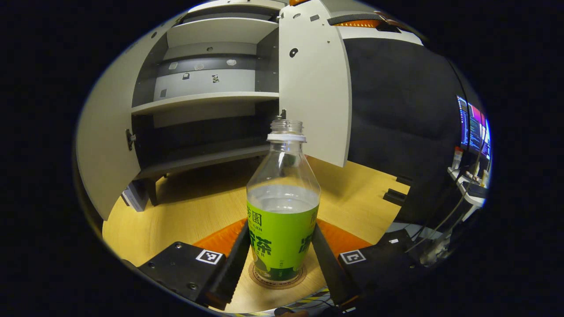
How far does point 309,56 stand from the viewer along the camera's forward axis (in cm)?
25.4

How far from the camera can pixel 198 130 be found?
1.747 ft

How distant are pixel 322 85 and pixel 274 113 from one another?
0.23m

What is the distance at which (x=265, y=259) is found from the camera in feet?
0.33

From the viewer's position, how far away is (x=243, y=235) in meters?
0.10

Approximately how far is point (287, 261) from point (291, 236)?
0.130 ft

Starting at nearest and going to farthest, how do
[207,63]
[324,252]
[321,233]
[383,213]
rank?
[324,252] → [321,233] → [383,213] → [207,63]

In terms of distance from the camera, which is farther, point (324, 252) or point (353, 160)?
point (353, 160)

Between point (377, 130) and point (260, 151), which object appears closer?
point (260, 151)

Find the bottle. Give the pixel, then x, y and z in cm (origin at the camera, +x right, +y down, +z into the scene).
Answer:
(282, 211), at (0.1, 3.9, 9.0)

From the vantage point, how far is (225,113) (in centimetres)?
56.8

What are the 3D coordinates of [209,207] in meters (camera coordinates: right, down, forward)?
(-0.228, 0.167, 0.383)

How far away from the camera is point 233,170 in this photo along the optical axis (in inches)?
25.48

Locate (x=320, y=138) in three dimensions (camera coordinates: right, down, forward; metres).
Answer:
(0.093, -0.057, 0.313)

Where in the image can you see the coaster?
[277,284]

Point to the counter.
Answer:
(194,206)

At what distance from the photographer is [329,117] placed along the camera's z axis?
0.904 ft

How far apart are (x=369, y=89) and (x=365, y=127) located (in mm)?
361

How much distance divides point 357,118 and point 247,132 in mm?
747

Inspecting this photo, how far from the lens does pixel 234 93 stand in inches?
13.09
